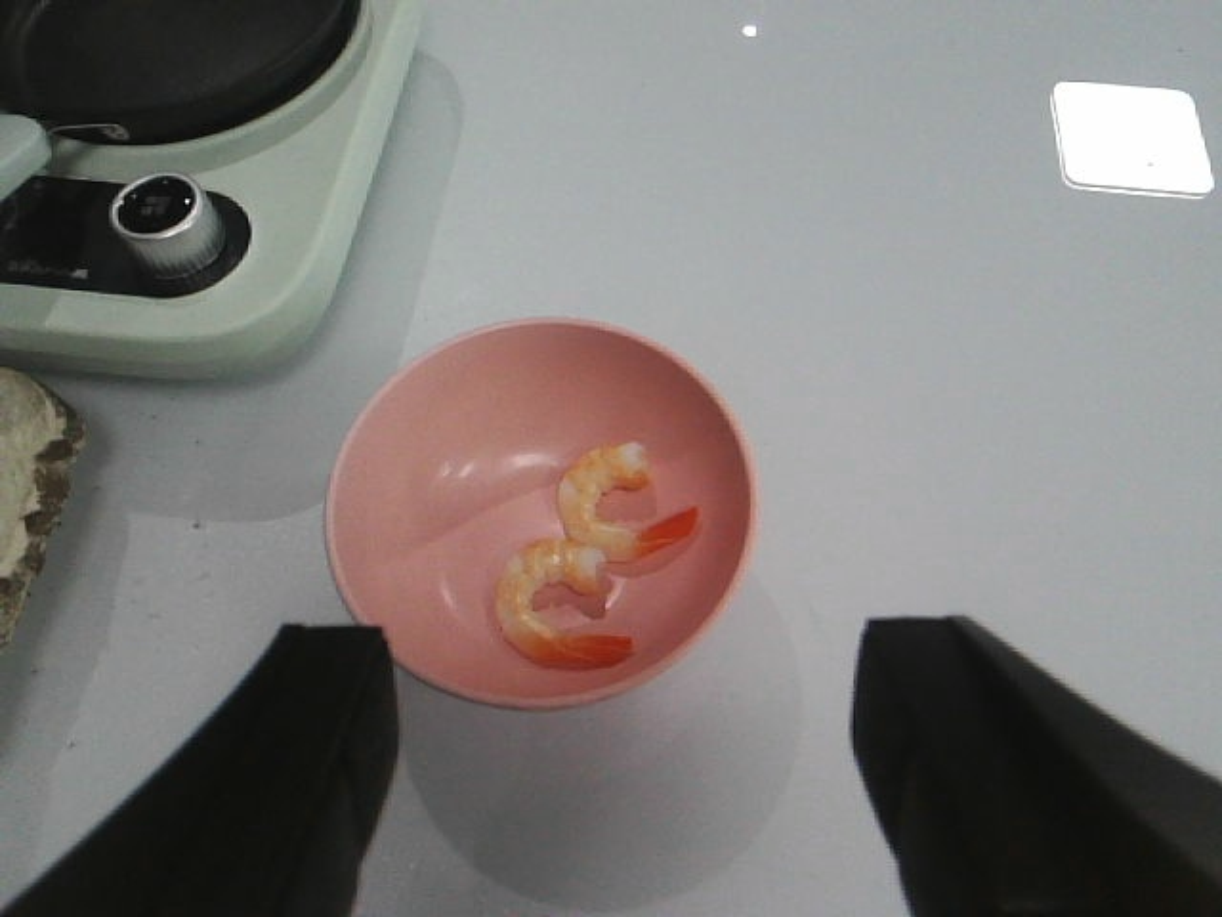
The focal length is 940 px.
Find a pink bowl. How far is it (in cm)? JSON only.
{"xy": [455, 457], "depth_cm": 33.9}
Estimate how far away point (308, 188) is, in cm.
36.1
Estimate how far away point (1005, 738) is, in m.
0.086
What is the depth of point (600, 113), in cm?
46.4
